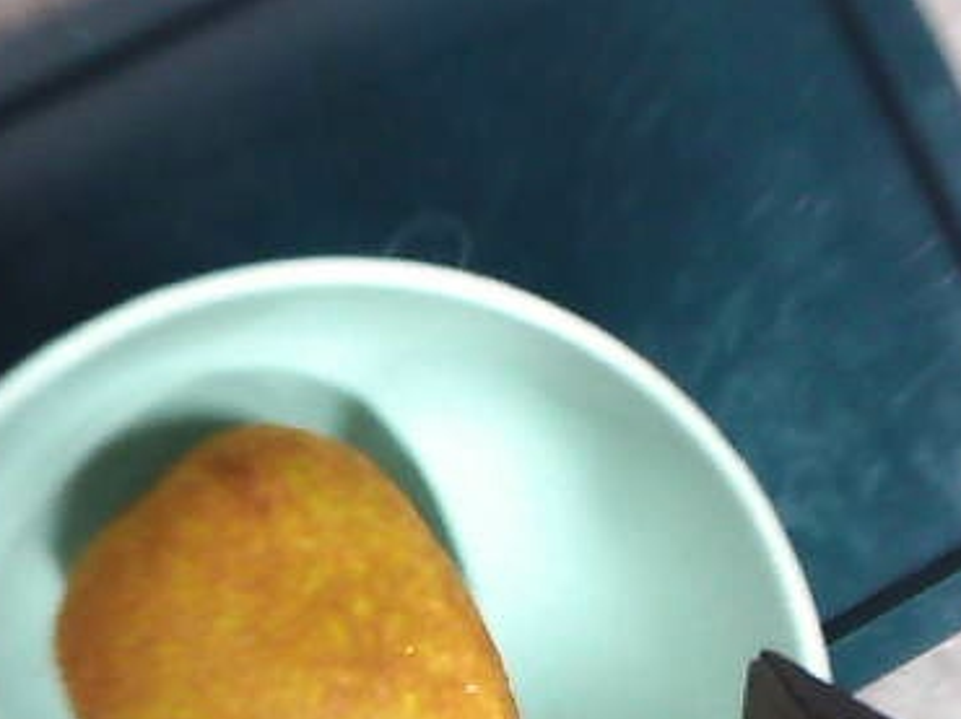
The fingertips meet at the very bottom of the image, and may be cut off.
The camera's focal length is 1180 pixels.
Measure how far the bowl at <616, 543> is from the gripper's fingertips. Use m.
I'd put it at 0.068m.
